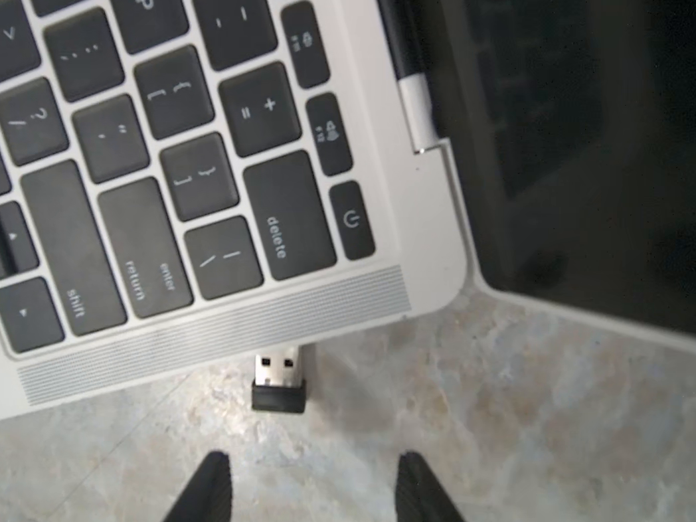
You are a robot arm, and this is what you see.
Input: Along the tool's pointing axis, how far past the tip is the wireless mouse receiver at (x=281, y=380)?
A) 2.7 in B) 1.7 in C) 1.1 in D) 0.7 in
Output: C) 1.1 in
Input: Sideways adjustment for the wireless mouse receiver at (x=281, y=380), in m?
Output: left: 0.011 m
